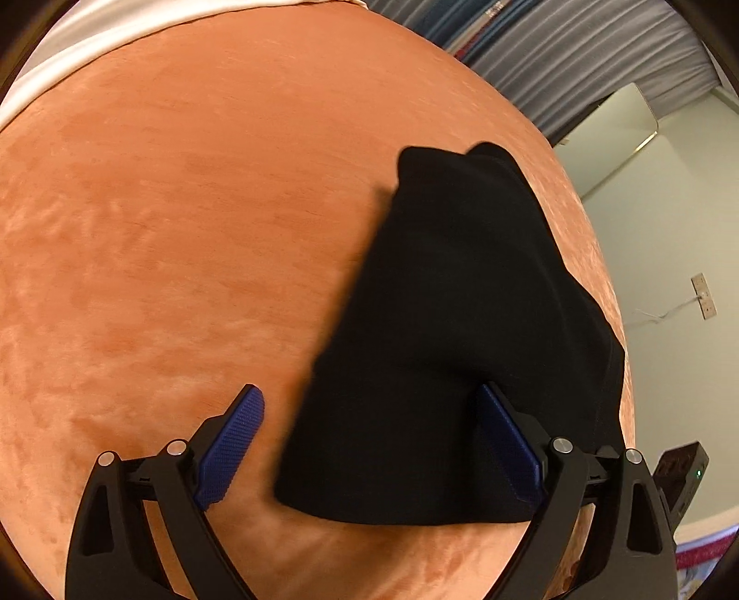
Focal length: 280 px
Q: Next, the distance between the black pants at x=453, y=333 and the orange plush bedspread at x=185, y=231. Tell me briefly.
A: It comes to 13.9 cm.
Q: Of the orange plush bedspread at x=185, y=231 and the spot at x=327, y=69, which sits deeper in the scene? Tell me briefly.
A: The spot at x=327, y=69 lies farther out.
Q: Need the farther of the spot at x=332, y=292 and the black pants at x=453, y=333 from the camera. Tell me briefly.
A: My answer is the spot at x=332, y=292.
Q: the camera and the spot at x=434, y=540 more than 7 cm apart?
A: Yes.
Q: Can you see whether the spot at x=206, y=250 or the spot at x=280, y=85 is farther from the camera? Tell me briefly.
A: The spot at x=280, y=85.
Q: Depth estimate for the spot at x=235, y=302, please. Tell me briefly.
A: About 12.2 cm.
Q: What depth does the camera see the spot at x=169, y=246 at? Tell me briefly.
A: Roughly 11.2 cm.
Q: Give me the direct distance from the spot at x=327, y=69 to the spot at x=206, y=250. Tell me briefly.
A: Close to 30.4 cm.
